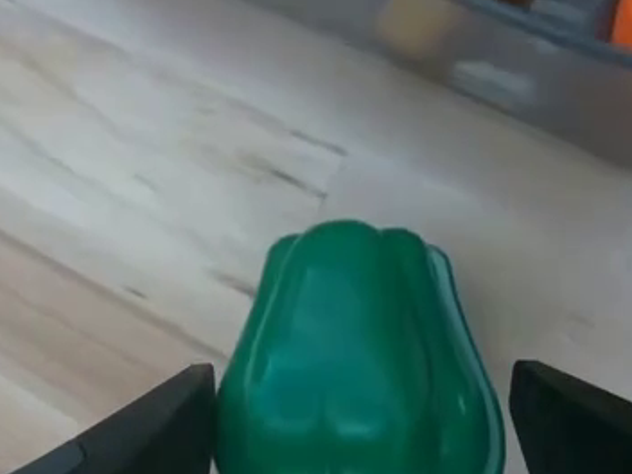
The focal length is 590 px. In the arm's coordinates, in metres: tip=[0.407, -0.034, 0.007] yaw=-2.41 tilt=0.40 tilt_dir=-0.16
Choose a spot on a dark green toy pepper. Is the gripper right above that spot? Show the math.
Dark green toy pepper: pixel (361, 449)
Where the gripper would land: (365, 383)
Offset right in the image ≈ 0.004 m
Offset up in the image ≈ -0.004 m
Image right, in the arm's axes = (cos(yaw), sin(yaw)) = (cos(-2.41), sin(-2.41)) = (-0.744, -0.668)
Image up, in the arm's axes = (-sin(yaw), cos(yaw)) = (0.668, -0.744)
Move = offset right × image right + offset up × image up = 0.004 × (-0.744, -0.668) + (-0.004) × (0.668, -0.744) = (-0.006, 0.000) m
New position = tip + move = (0.407, -0.034) + (-0.006, 0.000) = (0.401, -0.034) m
Distance to move = √((-0.006)² + 0.000²) = 0.006 m
Lined up (within 0.02 m)? 0.006 < 0.02, so yes
